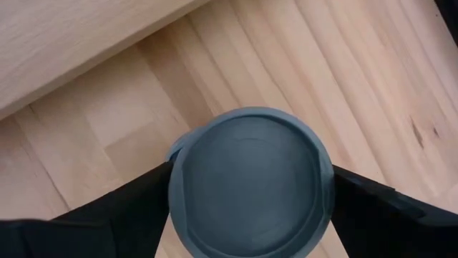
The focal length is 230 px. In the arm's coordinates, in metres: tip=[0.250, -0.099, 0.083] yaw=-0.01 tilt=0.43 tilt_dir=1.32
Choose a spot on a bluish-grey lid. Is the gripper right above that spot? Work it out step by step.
Bluish-grey lid: at (252, 187)
Spot straight below the gripper: (249, 170)
Offset right in the picture ≈ -0.001 m
Offset up in the picture ≈ -0.006 m
Picture right, in the arm's axes = (cos(yaw), sin(yaw)) = (cos(-0.01), sin(-0.01)) = (1.000, -0.010)
Picture up, in the arm's axes = (-sin(yaw), cos(yaw)) = (0.010, 1.000)
Move = offset right × picture right + offset up × picture up = -0.001 × (1.000, -0.010) + (-0.006) × (0.010, 1.000) = (-0.001, -0.006) m
New position = tip + move = (0.250, -0.099) + (-0.001, -0.006) = (0.249, -0.105) m
Distance to move = √((-0.001)² + (-0.006)²) = 0.006 m
Lined up (within 0.02 m)? 0.006 < 0.02, so yes
